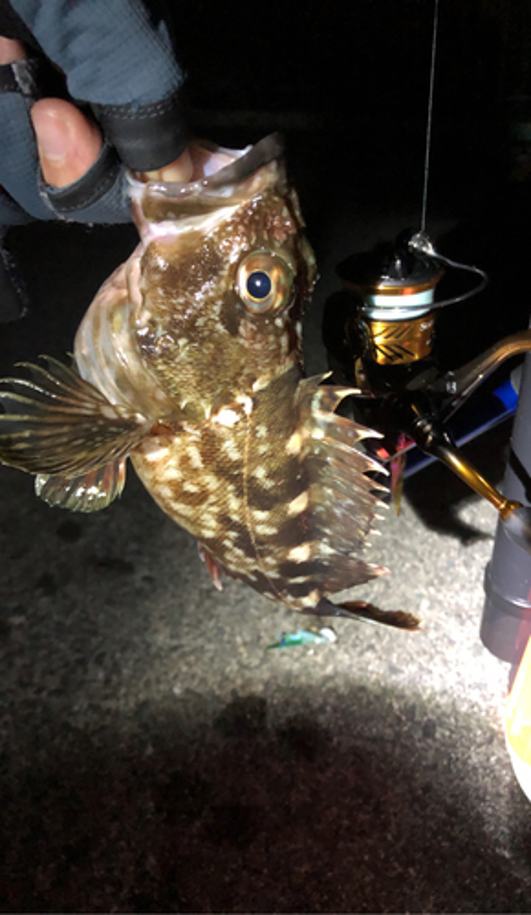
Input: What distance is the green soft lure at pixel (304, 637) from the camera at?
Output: around 42.5cm
